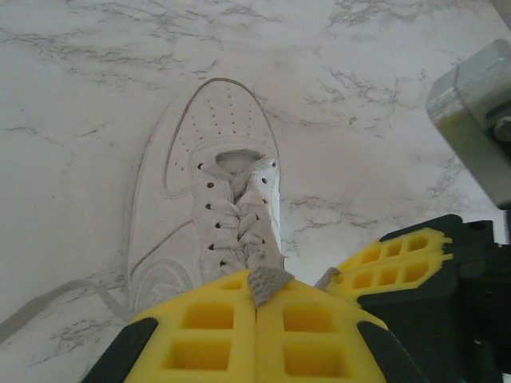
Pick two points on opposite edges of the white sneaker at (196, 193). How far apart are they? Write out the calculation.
Real size ≈ 8.9 cm
Endpoints: (133, 196), (278, 190)
Size in pixels = sqrt((278 - 133)^2 + (196 - 190)^2) = 145 px
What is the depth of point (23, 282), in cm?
18.3
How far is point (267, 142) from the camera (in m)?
0.200
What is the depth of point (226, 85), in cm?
21.8
